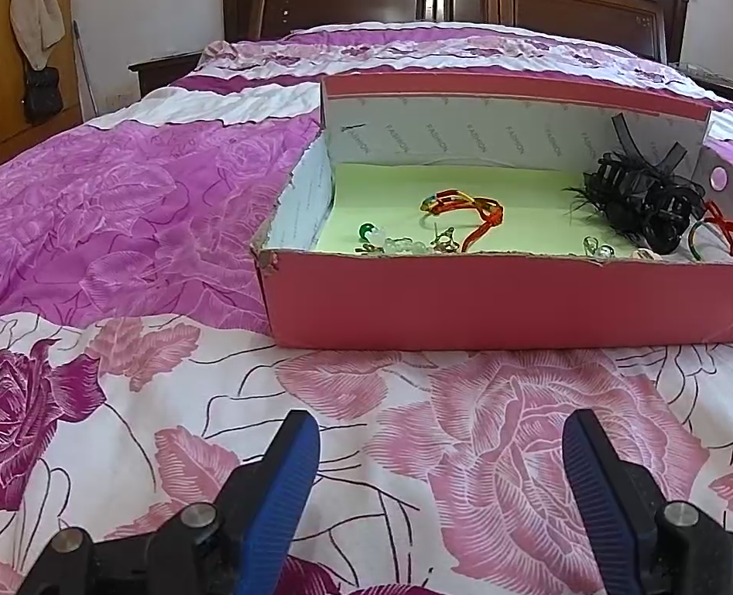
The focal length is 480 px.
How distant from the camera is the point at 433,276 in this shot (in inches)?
6.56

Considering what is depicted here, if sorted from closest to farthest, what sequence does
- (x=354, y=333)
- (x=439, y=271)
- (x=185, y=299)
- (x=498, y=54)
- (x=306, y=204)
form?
(x=439, y=271) → (x=354, y=333) → (x=185, y=299) → (x=306, y=204) → (x=498, y=54)

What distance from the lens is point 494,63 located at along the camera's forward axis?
3.153 ft

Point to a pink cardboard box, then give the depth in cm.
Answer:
(522, 305), 17.0 cm

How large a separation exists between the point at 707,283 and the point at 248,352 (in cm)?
19.2

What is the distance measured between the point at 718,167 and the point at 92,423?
0.383 m

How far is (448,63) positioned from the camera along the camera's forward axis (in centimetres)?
95.7

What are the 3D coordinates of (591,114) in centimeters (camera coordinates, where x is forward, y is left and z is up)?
(26.9, -14.4, 12.2)

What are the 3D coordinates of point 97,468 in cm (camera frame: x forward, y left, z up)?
(13.6, 9.4, -5.6)

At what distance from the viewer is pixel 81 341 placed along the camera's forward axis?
19.8 centimetres

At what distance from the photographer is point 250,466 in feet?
0.313

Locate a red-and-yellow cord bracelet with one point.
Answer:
[462, 201]

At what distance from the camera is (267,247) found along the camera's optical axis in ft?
0.593

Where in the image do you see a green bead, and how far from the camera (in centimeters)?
(366,230), 27.8 centimeters

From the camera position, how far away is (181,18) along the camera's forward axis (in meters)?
1.766

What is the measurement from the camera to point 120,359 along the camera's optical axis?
18.4 centimetres

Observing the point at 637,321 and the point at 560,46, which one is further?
the point at 560,46

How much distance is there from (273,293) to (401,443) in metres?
0.075

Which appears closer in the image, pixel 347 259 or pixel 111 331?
pixel 347 259
